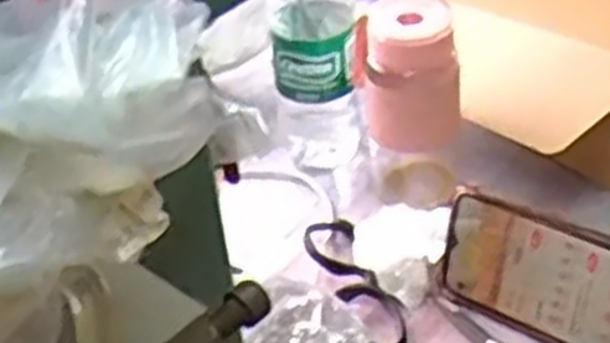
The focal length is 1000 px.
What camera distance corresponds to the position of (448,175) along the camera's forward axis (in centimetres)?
74.0

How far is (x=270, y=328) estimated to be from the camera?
1.767 ft

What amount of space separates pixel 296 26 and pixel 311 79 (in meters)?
0.044

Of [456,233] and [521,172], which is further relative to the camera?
[521,172]

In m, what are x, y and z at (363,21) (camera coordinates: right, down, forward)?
(0.040, -0.102, 0.676)

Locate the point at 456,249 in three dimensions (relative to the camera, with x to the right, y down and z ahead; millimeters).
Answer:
(99, 51, 652)

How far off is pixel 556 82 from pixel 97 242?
62.0 cm

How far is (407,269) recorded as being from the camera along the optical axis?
66.2cm

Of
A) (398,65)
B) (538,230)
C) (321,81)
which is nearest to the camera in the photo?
(538,230)

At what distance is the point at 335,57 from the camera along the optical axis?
740 millimetres

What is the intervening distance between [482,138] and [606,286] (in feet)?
0.544

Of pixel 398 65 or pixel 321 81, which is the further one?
pixel 321 81

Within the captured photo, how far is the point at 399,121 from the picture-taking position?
0.704 metres

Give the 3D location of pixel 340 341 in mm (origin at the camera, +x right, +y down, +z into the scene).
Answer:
(18, 88, 521)

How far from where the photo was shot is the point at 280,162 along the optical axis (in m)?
0.813

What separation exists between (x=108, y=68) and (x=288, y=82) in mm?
612

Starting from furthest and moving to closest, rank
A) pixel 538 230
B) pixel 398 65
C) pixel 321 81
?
pixel 321 81, pixel 398 65, pixel 538 230

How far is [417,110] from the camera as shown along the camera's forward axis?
0.702 metres

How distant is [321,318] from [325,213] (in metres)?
0.214

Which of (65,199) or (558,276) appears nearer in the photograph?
(65,199)

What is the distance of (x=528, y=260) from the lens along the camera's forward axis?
0.620 meters

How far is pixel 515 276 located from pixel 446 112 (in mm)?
136

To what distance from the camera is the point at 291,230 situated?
28.36 inches
